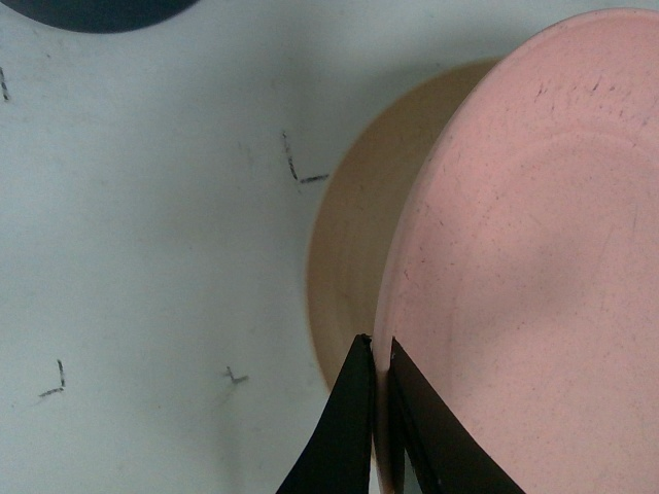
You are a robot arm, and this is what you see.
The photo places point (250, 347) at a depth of 19.9 cm.
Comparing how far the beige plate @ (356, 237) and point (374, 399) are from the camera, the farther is the beige plate @ (356, 237).
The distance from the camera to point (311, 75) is 21.4 cm.
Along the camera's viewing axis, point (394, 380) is 8.3 cm out.
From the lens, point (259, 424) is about 19.7 cm away.
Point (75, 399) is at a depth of 19.3 cm.
